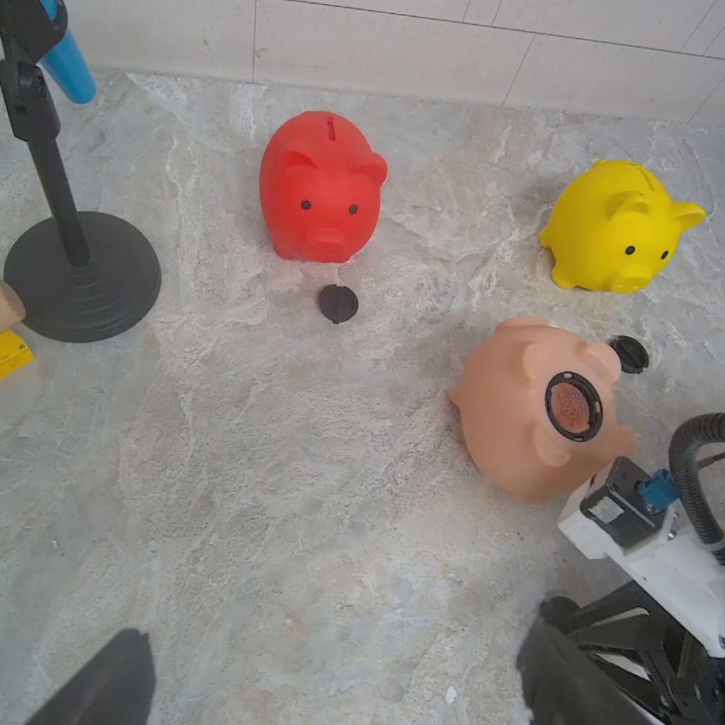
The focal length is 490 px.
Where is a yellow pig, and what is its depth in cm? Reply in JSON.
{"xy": [613, 230], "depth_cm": 43.0}
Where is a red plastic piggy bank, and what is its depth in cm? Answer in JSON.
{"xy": [320, 169], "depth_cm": 36.9}
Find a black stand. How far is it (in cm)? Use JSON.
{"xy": [80, 266], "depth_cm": 37.1}
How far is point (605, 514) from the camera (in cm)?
25.6
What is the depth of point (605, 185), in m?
0.441
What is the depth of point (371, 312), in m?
0.427
